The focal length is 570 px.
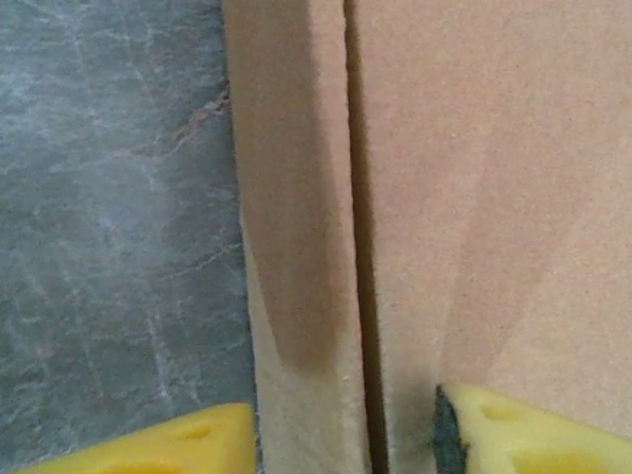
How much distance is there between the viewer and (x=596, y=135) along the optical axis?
112 mm

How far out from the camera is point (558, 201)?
109 millimetres

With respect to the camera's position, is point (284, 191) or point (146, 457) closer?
point (146, 457)

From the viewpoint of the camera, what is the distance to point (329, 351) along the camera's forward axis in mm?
93

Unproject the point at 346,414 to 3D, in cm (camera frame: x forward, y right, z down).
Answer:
(9.1, 0.5, 2.8)

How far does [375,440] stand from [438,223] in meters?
0.04

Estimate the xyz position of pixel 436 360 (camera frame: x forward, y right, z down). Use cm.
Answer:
(9.7, 2.0, 2.1)

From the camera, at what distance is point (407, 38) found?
0.09m

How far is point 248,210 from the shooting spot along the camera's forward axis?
0.372 feet

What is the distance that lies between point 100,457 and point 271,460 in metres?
0.05

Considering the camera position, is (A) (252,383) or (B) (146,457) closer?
(B) (146,457)

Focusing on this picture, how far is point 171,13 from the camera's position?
0.11 meters

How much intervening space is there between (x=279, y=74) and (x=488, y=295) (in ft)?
0.17

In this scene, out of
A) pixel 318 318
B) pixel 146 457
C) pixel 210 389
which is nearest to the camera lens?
pixel 146 457

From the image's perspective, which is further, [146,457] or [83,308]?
[83,308]

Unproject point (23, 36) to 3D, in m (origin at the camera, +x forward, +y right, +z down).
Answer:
(0.098, -0.051, -0.035)

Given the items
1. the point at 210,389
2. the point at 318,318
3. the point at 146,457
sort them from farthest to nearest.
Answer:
the point at 210,389 > the point at 318,318 > the point at 146,457

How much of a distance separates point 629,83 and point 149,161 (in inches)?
3.93

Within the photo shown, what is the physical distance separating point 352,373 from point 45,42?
3.06 inches

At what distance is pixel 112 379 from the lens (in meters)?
0.11

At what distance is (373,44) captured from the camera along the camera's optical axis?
8.7 cm

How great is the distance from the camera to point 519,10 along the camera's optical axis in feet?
0.33

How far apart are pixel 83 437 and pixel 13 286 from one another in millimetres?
30
